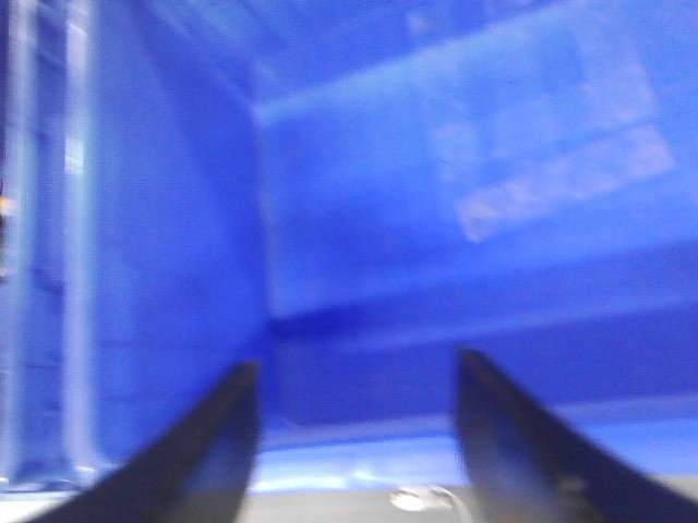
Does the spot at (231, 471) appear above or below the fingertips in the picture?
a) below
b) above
a) below
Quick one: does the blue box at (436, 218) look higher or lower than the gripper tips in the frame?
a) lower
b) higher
b) higher
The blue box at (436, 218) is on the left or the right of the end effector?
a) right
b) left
a) right
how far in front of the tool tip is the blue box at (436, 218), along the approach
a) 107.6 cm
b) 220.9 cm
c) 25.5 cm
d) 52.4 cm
c) 25.5 cm
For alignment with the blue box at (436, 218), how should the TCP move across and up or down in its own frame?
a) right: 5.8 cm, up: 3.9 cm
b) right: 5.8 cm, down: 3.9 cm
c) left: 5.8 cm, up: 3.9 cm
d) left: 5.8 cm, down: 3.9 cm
b) right: 5.8 cm, down: 3.9 cm
